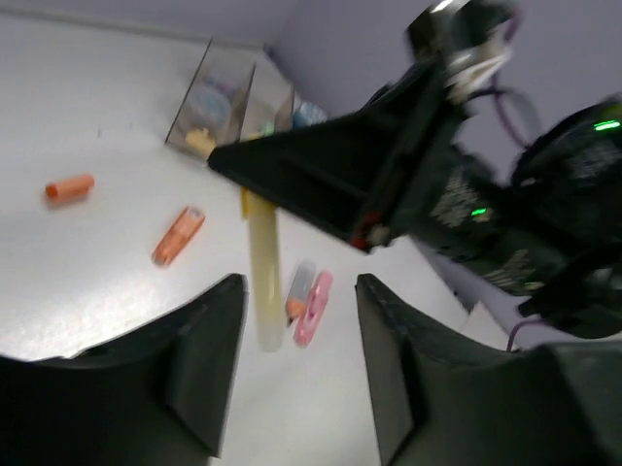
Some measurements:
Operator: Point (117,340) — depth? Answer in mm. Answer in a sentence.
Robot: The depth of point (117,340) is 85 millimetres.
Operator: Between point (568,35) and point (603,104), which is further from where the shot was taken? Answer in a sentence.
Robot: Of the pair point (603,104) and point (568,35), the one farther out is point (568,35).
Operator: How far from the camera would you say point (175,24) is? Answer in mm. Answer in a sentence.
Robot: In this image, the depth of point (175,24) is roughly 663 millimetres.
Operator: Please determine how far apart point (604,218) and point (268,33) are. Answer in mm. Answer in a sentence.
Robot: Between point (604,218) and point (268,33), the distance is 819 millimetres.
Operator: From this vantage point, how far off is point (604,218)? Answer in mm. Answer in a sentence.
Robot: As far as I can tell, point (604,218) is 184 millimetres from the camera.
